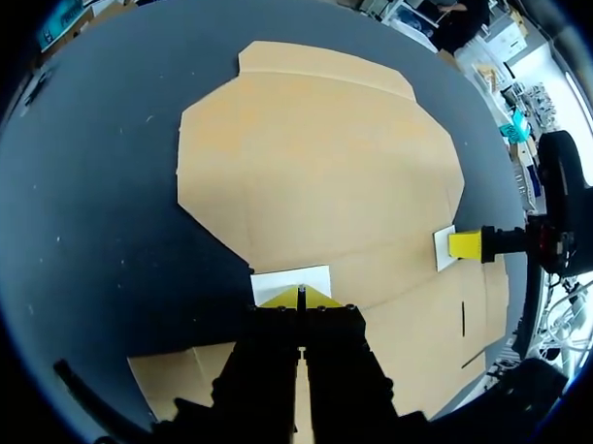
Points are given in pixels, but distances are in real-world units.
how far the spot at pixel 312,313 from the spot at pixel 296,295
2cm
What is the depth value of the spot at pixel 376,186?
13cm
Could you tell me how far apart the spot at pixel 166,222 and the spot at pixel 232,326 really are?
7cm
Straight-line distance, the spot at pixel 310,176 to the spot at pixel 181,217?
8cm
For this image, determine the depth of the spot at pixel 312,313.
8cm
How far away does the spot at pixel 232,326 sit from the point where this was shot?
10cm
